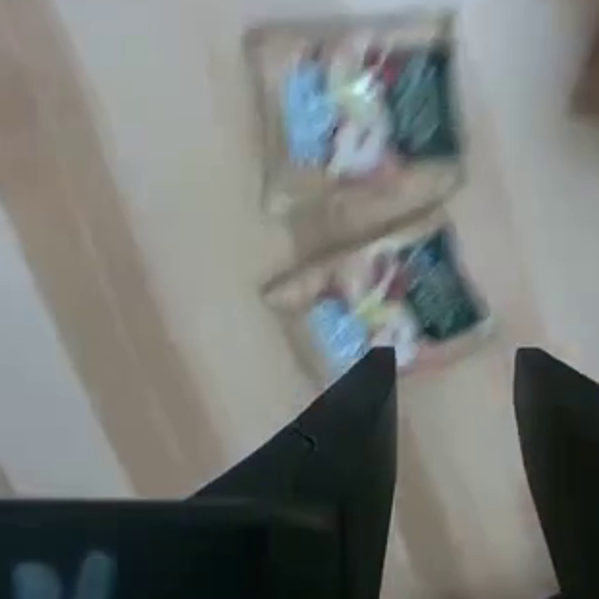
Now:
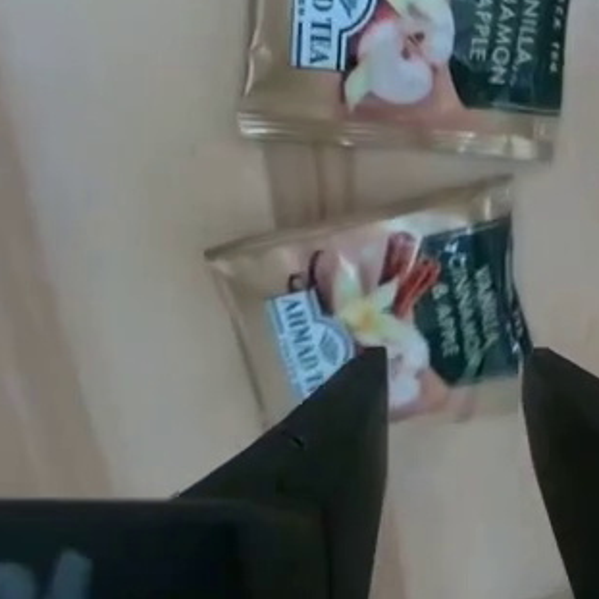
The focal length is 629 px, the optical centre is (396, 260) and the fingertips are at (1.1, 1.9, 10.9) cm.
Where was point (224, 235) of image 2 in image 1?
[269, 275]
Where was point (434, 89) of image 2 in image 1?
[382, 159]
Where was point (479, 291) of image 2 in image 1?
[440, 276]
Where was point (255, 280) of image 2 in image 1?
[295, 300]
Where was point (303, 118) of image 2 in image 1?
[306, 193]
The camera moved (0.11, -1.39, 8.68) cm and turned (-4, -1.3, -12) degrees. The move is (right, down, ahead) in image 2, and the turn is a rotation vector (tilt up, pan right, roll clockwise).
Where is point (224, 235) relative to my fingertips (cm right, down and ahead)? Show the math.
Match in image 1: (269, 275)
Lens distortion: small
Corrected for the turn = (269, 275) rotated by (4, 1.3, 12) degrees = (288, 206)
Shift in x = 288 - 224 = 64 px
Pixels from centre = 288 - 396 = -108 px
Depth = (focal length * move right - pixels from centre * move ahead) / shift = (629 * 0.11 - (-108) * 8.68) / 64 = (69.19 - (-937.44)) / 64 = 1006.63 / 64 = 15.7 cm
Right of the camera = (x - centre x) * depth / focal length = (224 - 396) * 15.7 / 629 = -4.3 cm
Down from the camera = (y - centre y) * depth / focal length = (235 - 260) * 15.7 / 629 = -0.6 cm
Offset = (right, down, depth) - fingertips = (-4.3, -0.6, 15.7) - (1.1, 1.9, 10.9) = (-5.4, -2.5, 4.8) cm
Between the fingers? no
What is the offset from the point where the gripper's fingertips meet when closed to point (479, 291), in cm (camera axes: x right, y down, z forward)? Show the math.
Match in image 1: (440, 276)
Lens distortion: small
Corrected for the turn = (440, 276) rotated by (4, 1.3, 12) degrees = (455, 243)
Shift in y = 243 - 291 = -48 px
Pixels from centre = 243 - 260 = -17 px
Depth = (focal length * move down - pixels from centre * move ahead) / shift = (629 * (-1.39) - (-17) * 8.68) / (-48) = (-874.31 - (-147.56)) / (-48) = -726.75 / (-48) = 15.1 cm
Right of the camera = (x - centre x) * depth / focal length = (479 - 396) * 15.1 / 629 = 2.0 cm
Down from the camera = (y - centre y) * depth / focal length = (291 - 260) * 15.1 / 629 = 0.7 cm
Offset = (right, down, depth) - fingertips = (2.0, 0.7, 15.1) - (1.1, 1.9, 10.9) = (0.9, -1.2, 4.2) cm
Between the fingers? no
